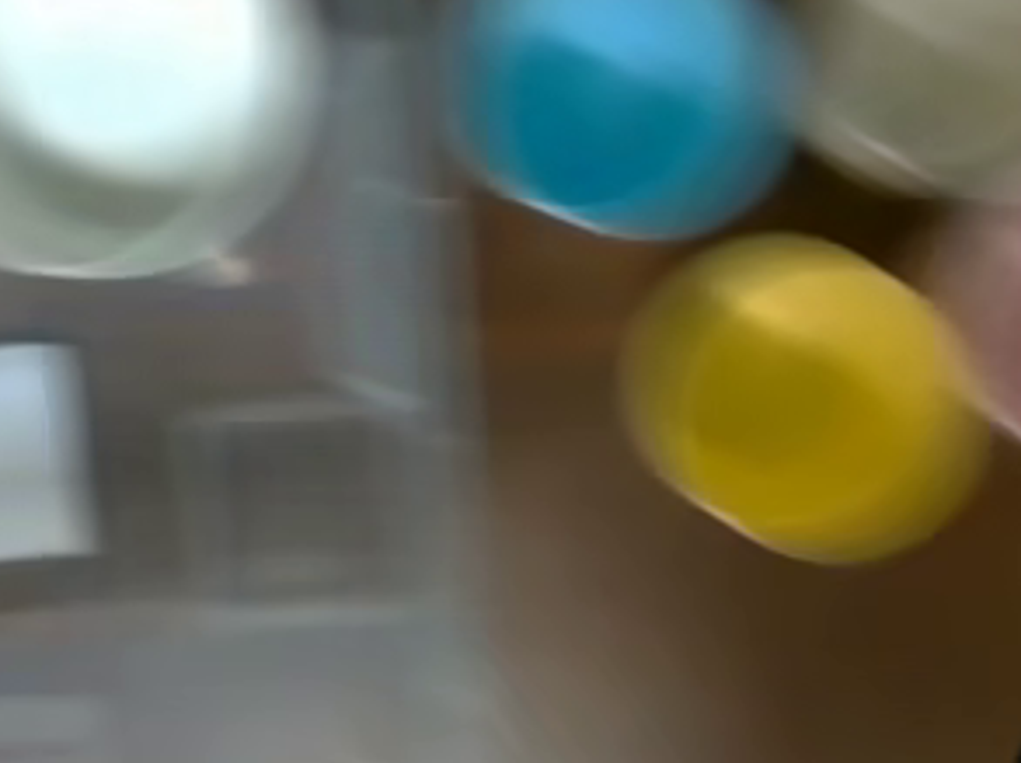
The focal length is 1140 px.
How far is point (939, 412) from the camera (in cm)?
28.5
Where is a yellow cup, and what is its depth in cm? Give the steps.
Pixel: (803, 419)
Opposite edges: (725, 522), (889, 276)
Size in the image = sqrt((889 - 725)^2 + (522 - 276)^2) = 296 px
True size ≈ 7.5 cm
Distance = focal length * true size / size in the image = 1140 * 7.5 / 296 = 28.9 cm
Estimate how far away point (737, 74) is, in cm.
28.4
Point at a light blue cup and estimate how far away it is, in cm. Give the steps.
Pixel: (622, 60)
Opposite edges: (454, 42), (789, 109)
Size in the image = sqrt((789 - 454)^2 + (109 - 42)^2) = 342 px
True size ≈ 8.8 cm
Distance = focal length * true size / size in the image = 1140 * 8.8 / 342 = 29.3 cm
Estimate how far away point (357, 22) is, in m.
0.366
